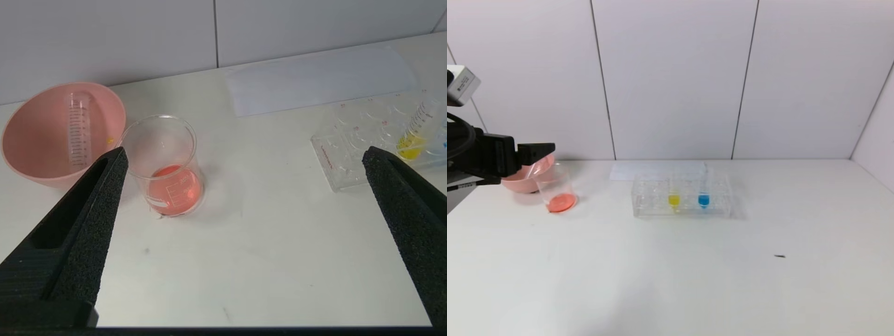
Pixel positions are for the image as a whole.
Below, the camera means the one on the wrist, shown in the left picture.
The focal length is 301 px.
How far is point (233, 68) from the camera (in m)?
0.511
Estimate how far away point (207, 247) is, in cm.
36.1
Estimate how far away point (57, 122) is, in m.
0.418
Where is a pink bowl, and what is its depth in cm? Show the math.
Location: (28, 139)
Edge pixels: (16, 172), (109, 89)
Span in pixels = √((109 - 16)² + (172 - 89)²) = 125 px
Actual span ≈ 14.9 cm
Distance from the camera = focal length × actual span / span in pixels = 301 × 14.9 / 125 = 35.9 cm
